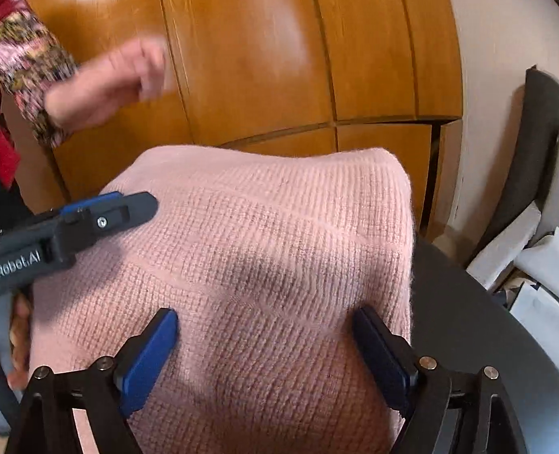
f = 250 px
**Question:** Compute the norm of the vector from the spot at pixel (389, 77) to the spot at pixel (219, 127). I need it in mm. Reply in plain English.
**Answer:** I get 606 mm.

**Question:** I want to know how far the spot at pixel (179, 88) is from the camera. I need it in mm. Reply in plain English.
**Answer:** Looks like 541 mm.

**Question:** Between the spot at pixel (389, 77) and the spot at pixel (159, 110), what's closest to the camera? Reply in plain English.
**Answer:** It's the spot at pixel (159, 110).

**Question:** Which has the larger depth value, the spot at pixel (219, 127) or the spot at pixel (168, 79)? Reply in plain English.
**Answer:** The spot at pixel (219, 127) is more distant.

**Question:** How much distance separates the camera from the spot at pixel (451, 166) (mm)? Reply in plain English.
**Answer:** 964 mm from the camera.

**Question:** How far away from the viewer does the spot at pixel (428, 279) sit (mm)? Reply in plain English.
**Answer:** The depth is 386 mm.

**Question:** Calculate the distance from the spot at pixel (159, 110) to the spot at pixel (168, 79). I need it in mm. Reply in plain English.
**Answer:** They're about 89 mm apart.

